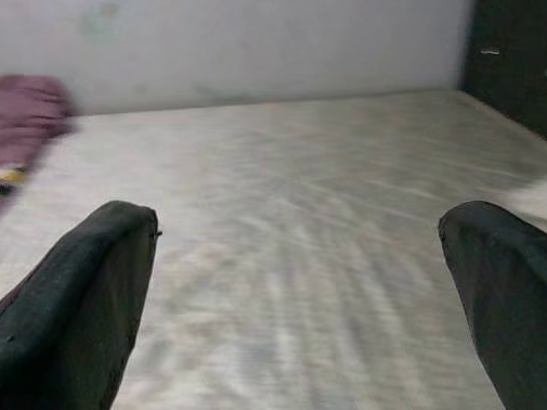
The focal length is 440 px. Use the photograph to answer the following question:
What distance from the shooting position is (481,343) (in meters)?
0.091

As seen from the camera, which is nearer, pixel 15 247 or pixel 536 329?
pixel 536 329

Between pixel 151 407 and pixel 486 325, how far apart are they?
50.7cm

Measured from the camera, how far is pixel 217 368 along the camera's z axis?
1.825 ft

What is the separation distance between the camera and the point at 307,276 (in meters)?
0.698

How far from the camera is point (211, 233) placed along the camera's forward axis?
800 mm

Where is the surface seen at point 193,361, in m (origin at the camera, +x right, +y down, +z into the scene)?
(-0.101, 0.197, 0.566)

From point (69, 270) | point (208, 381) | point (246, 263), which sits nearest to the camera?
point (69, 270)

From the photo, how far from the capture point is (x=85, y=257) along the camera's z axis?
0.234 feet

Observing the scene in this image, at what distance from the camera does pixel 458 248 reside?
0.099 metres

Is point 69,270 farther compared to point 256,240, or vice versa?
point 256,240

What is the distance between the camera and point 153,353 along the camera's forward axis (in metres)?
0.580

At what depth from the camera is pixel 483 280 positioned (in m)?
0.088

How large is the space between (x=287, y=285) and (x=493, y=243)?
0.607 meters

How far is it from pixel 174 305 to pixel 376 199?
449 mm

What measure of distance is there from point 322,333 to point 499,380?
1.744 feet

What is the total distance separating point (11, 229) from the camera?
0.838 meters

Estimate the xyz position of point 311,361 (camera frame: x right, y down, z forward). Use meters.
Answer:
(0.047, 0.194, 0.560)

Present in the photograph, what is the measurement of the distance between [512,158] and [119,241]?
1107 millimetres

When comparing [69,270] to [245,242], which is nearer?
[69,270]

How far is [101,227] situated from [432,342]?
0.580 metres

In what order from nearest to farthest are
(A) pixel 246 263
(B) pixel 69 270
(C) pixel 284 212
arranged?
(B) pixel 69 270, (A) pixel 246 263, (C) pixel 284 212

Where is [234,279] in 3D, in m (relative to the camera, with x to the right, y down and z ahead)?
(-0.061, 0.115, 0.695)
